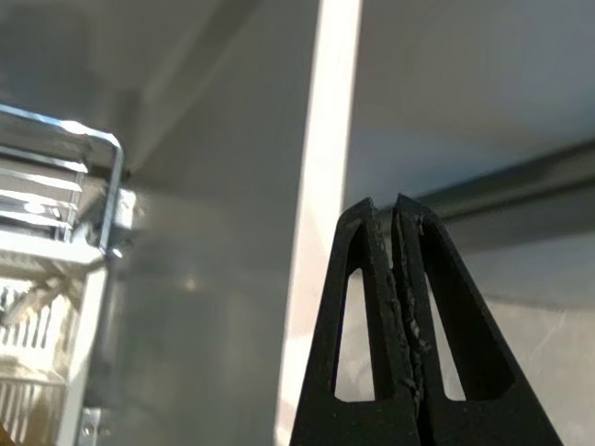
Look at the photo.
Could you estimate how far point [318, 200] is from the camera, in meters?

0.189m

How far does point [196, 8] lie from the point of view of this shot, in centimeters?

43.6cm

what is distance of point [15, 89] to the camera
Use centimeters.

58.1cm

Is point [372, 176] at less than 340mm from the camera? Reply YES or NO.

NO

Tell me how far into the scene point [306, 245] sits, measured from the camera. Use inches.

7.3in

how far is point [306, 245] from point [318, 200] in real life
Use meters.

0.015m

